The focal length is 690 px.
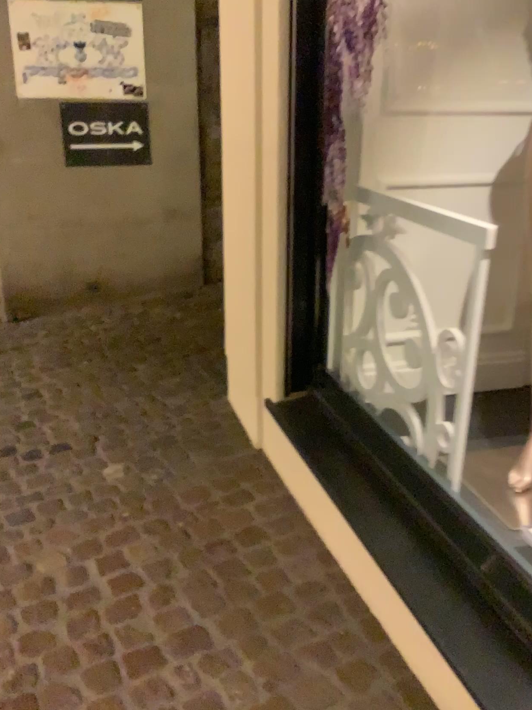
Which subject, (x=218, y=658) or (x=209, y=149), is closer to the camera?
(x=218, y=658)

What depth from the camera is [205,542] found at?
223 centimetres

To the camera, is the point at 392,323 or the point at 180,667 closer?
the point at 180,667

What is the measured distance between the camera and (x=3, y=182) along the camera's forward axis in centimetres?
439

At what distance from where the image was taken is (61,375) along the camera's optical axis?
143 inches

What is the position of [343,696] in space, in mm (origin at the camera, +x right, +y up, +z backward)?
(179, -782, -1616)

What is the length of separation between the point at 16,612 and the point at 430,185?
1824 mm

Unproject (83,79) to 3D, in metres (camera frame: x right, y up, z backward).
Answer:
(-1.15, 1.74, -4.33)

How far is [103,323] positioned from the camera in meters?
4.39

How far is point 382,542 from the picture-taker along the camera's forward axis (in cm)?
181

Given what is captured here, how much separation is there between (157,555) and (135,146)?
3.18 meters

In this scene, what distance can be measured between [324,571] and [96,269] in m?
3.27

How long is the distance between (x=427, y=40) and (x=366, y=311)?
0.89 m

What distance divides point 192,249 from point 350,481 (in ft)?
10.5

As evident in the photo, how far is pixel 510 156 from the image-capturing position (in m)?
2.33

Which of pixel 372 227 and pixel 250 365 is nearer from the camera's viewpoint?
pixel 372 227

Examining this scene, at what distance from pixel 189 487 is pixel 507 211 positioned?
4.93 feet

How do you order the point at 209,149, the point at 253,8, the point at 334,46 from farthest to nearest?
1. the point at 209,149
2. the point at 253,8
3. the point at 334,46

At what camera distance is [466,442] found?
2.85 metres

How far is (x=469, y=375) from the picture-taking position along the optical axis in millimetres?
1886

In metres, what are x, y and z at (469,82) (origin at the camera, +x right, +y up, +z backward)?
(0.66, 0.89, -2.20)

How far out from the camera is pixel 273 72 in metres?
2.26

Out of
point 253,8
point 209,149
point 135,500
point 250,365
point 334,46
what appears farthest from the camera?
point 209,149
